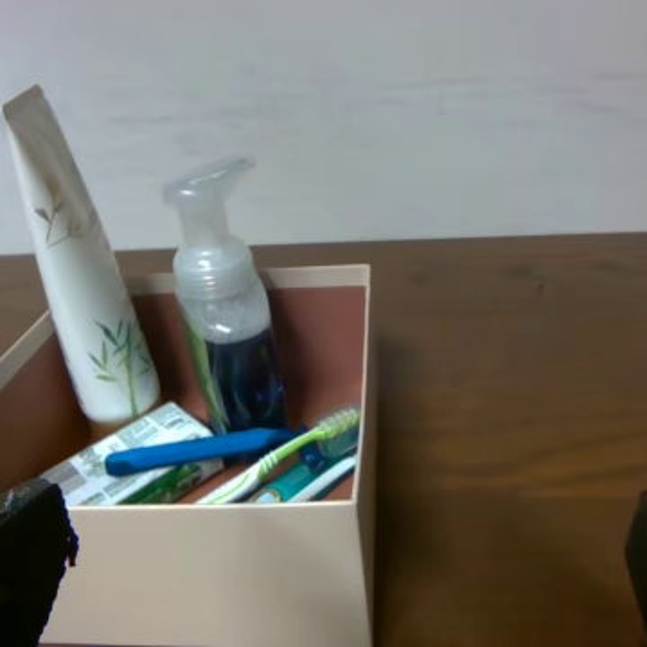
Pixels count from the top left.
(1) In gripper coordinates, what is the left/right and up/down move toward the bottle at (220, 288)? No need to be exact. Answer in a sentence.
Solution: The in-plane displacement from the gripper axis to the bottle at (220, 288) amounts to 61 millimetres left and 35 millimetres down.
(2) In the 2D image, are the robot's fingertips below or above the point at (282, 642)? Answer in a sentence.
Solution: In the 2D image, the robot's fingertips are above the point at (282, 642).
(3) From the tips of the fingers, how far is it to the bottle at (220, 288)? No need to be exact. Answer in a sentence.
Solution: From the end effector fingertips to the bottle at (220, 288) it is 212 millimetres.
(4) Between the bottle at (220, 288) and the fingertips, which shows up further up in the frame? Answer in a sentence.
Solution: In the frame, the bottle at (220, 288) appears further up.
